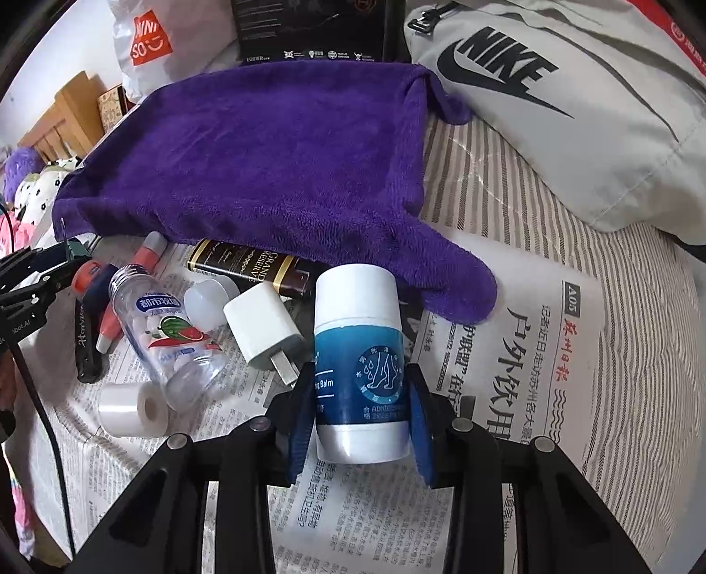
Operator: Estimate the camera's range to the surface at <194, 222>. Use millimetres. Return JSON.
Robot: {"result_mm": 134}
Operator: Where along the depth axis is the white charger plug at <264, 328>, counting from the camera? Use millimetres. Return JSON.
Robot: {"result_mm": 108}
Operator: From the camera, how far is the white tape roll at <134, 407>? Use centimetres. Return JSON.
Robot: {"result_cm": 8.8}
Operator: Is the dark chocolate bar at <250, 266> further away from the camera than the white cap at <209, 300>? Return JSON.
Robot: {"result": true}
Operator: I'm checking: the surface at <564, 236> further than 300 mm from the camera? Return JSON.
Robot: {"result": false}
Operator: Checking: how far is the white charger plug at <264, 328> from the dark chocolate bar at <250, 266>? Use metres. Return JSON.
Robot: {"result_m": 0.044}
